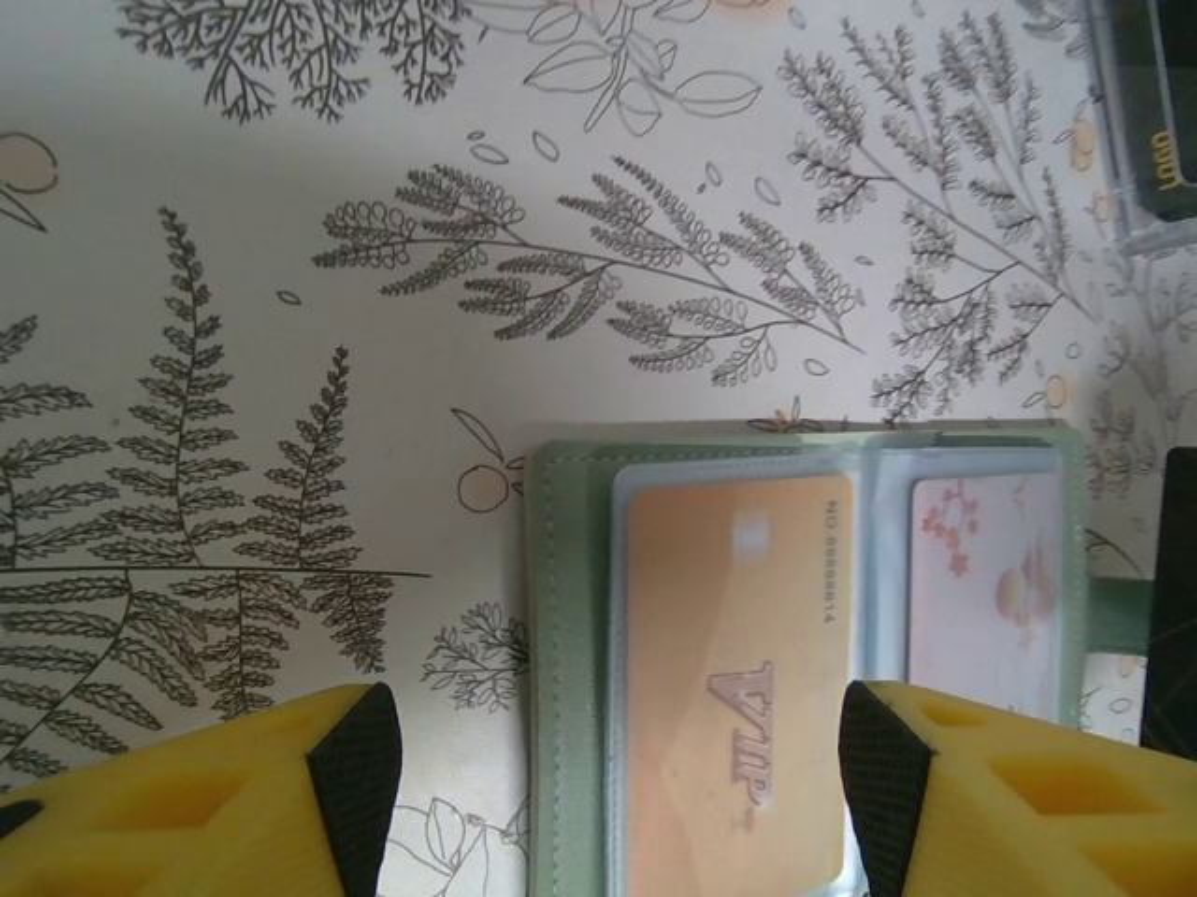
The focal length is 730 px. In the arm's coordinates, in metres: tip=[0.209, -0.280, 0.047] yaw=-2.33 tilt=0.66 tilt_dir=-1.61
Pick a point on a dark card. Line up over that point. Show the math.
Dark card: at (1145, 113)
Spot straight below the gripper: (516, 649)
Gap right in the picture ≈ 0.180 m
Gap up in the picture ≈ 0.120 m
Picture right, in the arm's axes = (cos(yaw), sin(yaw)) = (cos(-2.33), sin(-2.33)) = (-0.688, -0.725)
Picture up, in the arm's axes = (-sin(yaw), cos(yaw)) = (0.725, -0.688)
Move = gap right × picture right + gap up × picture up = 0.180 × (-0.688, -0.725) + 0.120 × (0.725, -0.688) = (-0.037, -0.213) m
Target = tip + move = (0.209, -0.280) + (-0.037, -0.213) = (0.172, -0.493) m
Length of the move = √((-0.037)² + (-0.213)²) = 0.216 m
Already lined up (within 0.02 m)? 0.216 ≥ 0.02, so no
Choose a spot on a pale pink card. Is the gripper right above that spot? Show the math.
Pale pink card: at (982, 582)
Spot straight below the gripper: (516, 649)
Gap right in the picture ≈ 0.113 m
Gap up in the picture ≈ 0.000 m
Picture right, in the arm's axes = (cos(yaw), sin(yaw)) = (cos(-2.33), sin(-2.33)) = (-0.688, -0.725)
Picture up, in the arm's axes = (-sin(yaw), cos(yaw)) = (0.725, -0.688)
Move = gap right × picture right + gap up × picture up = 0.113 × (-0.688, -0.725) + 0.000 × (0.725, -0.688) = (-0.078, -0.082) m
Target = tip + move = (0.209, -0.280) + (-0.078, -0.082) = (0.131, -0.362) m
Length of the move = √((-0.078)² + (-0.082)²) = 0.113 m
Lined up (within 0.02 m)? 0.113 ≥ 0.02, so no
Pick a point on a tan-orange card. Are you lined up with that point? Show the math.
Tan-orange card: at (739, 675)
Spot straight below the gripper: (516, 649)
Gap right in the picture ≈ 0.041 m
Gap up in the picture ≈ -0.010 m
Picture right, in the arm's axes = (cos(yaw), sin(yaw)) = (cos(-2.33), sin(-2.33)) = (-0.688, -0.725)
Picture up, in the arm's axes = (-sin(yaw), cos(yaw)) = (0.725, -0.688)
Move = gap right × picture right + gap up × picture up = 0.041 × (-0.688, -0.725) + (-0.010) × (0.725, -0.688) = (-0.035, -0.023) m
Target = tip + move = (0.209, -0.280) + (-0.035, -0.023) = (0.174, -0.303) m
Length of the move = √((-0.035)² + (-0.023)²) = 0.042 m
Lined up (within 0.02 m)? 0.042 ≥ 0.02, so no
